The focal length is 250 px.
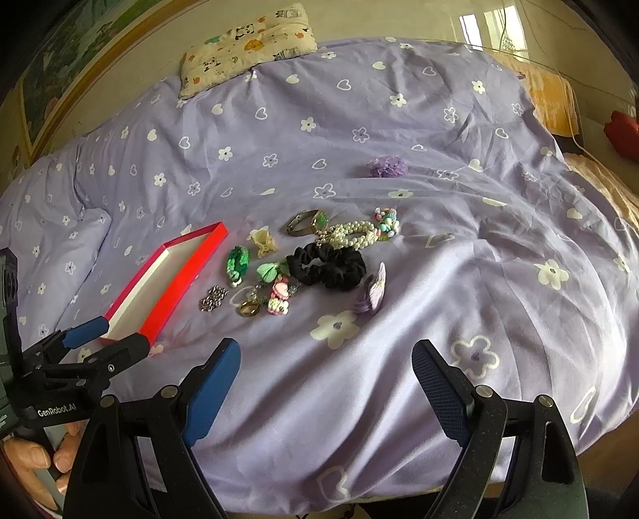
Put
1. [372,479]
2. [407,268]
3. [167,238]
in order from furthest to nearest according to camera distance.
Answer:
[167,238], [407,268], [372,479]

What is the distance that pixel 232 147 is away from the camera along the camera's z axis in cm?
59.3

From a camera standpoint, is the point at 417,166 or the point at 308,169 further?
the point at 308,169

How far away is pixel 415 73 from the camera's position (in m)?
0.460

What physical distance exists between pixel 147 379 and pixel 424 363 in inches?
9.86

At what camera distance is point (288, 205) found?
1.436ft

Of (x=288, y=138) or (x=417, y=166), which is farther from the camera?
(x=288, y=138)

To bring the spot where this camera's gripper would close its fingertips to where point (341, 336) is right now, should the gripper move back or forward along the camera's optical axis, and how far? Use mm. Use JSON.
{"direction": "forward", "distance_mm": 72}

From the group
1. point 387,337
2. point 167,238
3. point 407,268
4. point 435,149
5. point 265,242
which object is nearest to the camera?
point 387,337

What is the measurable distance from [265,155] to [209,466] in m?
0.669

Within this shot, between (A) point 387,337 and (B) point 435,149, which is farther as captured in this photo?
(B) point 435,149

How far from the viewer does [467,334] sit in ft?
0.579

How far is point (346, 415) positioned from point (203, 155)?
0.716m

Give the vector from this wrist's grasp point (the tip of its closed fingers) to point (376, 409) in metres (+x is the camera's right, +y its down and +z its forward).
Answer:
(0.036, 0.059, 0.023)

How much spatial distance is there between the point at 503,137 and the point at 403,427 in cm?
67.0

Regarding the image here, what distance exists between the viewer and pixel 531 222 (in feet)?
0.773

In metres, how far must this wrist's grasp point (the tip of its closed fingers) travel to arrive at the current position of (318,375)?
0.056

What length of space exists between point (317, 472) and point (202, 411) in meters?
0.126

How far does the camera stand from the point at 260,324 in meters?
0.236

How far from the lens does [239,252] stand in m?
0.361

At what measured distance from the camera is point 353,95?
0.502 metres

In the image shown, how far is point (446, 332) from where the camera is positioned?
7.24 inches

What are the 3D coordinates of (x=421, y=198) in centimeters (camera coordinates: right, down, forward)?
(14.1, -11.1, 32.8)

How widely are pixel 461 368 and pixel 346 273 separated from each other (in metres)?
0.144

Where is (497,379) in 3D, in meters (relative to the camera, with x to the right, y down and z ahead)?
(0.128, 0.078, 0.137)

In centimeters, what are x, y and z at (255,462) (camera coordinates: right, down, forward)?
(-5.4, 14.5, 14.4)

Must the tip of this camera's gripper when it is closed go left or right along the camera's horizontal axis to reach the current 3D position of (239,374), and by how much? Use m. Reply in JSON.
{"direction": "left", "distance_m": 0.073}
